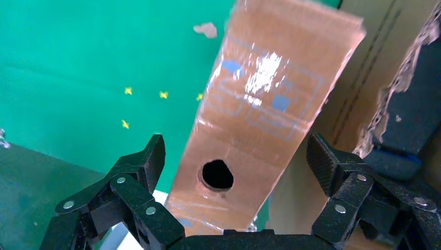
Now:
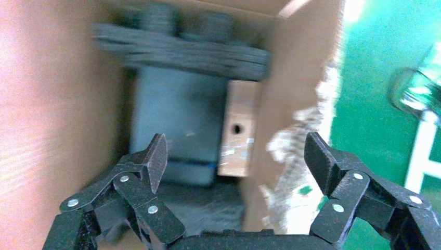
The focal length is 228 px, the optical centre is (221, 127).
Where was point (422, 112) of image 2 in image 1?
out of view
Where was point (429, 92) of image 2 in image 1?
out of view
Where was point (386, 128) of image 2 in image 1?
out of view
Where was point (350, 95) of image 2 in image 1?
out of view
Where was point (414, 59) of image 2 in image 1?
out of view
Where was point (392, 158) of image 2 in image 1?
out of view
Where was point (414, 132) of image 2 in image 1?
out of view
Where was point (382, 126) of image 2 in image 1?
out of view
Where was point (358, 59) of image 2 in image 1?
out of view
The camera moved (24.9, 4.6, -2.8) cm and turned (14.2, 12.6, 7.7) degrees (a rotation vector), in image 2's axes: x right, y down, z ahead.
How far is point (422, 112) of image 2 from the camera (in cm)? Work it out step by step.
Same point in image 1: out of view, so can't triangulate
Estimated depth ≈ 41.8 cm
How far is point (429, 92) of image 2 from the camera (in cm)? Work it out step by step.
Same point in image 1: out of view, so can't triangulate
Estimated depth ≈ 41.1 cm
